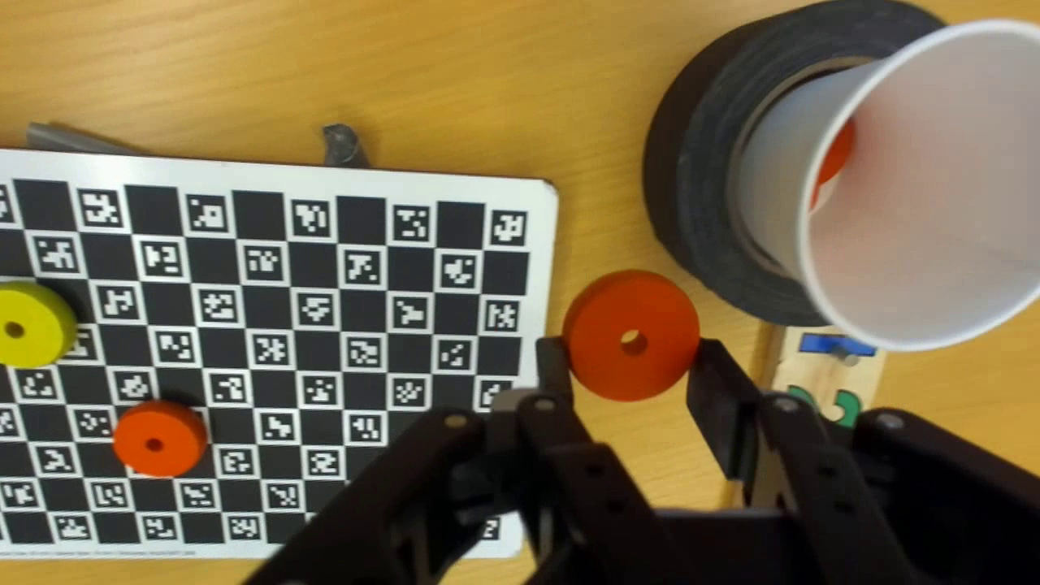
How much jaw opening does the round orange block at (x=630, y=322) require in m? 0.035 m
